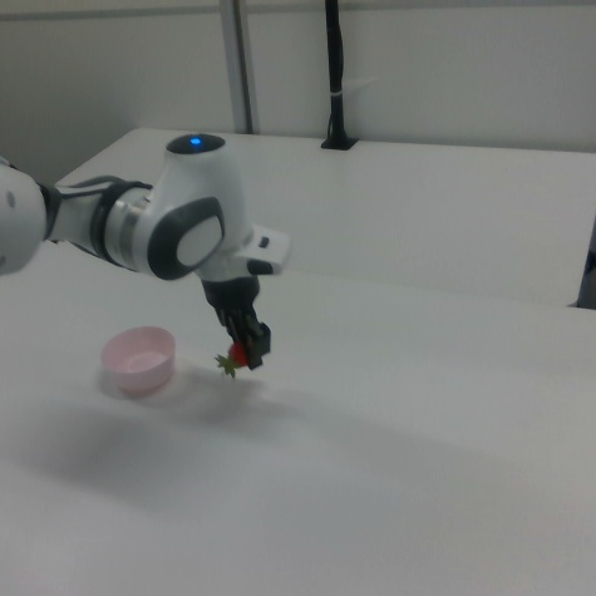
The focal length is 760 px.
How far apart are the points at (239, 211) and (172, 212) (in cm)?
11.0
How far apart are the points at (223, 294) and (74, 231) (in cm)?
20.8
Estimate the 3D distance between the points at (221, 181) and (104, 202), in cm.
13.6
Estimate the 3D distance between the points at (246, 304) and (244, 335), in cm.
6.7
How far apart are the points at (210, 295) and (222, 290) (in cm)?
2.4
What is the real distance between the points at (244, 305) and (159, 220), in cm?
21.0
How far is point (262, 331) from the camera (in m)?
0.99
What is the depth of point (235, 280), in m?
0.97
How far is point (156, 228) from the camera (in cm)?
82.6
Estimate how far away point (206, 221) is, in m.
0.85
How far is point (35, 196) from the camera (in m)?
0.69
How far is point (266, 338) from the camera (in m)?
1.00
